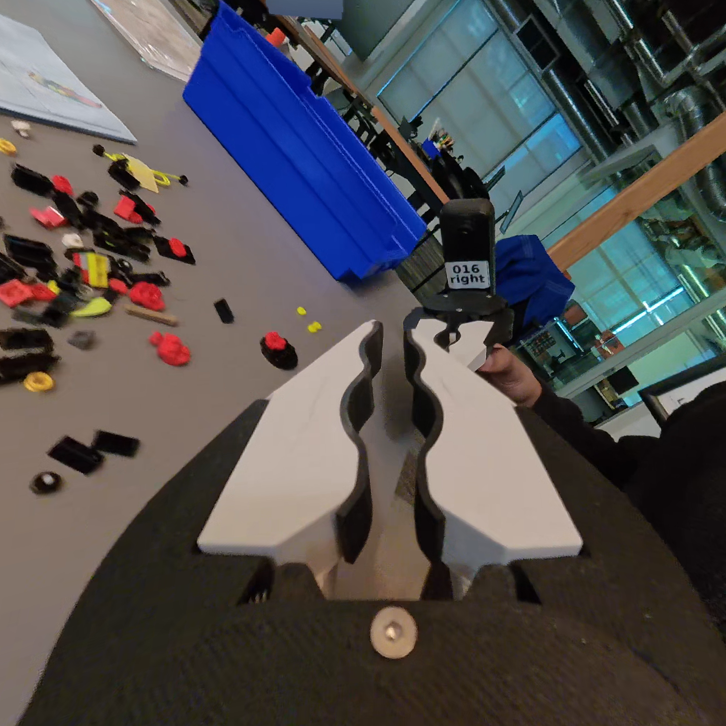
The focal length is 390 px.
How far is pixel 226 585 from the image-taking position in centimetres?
6.1

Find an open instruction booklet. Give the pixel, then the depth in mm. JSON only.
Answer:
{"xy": [11, 69], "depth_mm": 274}

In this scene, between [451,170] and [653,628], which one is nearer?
[653,628]

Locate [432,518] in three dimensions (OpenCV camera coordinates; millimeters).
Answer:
(13, 29, 70)

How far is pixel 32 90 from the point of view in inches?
10.81

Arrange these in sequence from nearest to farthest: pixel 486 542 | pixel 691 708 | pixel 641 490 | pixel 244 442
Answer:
1. pixel 691 708
2. pixel 486 542
3. pixel 244 442
4. pixel 641 490

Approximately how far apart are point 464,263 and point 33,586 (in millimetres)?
332

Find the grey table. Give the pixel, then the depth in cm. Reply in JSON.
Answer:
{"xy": [237, 254], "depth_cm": 34.2}

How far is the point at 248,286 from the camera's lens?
12.83 inches

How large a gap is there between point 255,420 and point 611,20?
5.20 meters

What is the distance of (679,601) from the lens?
53mm

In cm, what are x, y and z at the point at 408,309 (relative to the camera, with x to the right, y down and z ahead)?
(7.5, -8.6, 62.3)

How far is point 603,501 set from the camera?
0.221 feet

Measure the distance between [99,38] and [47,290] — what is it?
0.36 metres

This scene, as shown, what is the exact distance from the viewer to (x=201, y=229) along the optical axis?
12.93 inches

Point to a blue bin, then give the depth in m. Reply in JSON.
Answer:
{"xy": [297, 144], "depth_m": 0.427}

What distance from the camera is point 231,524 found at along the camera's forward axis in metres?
0.07

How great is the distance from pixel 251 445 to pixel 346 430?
0.02 metres

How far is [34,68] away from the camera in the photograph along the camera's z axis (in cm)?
29.4
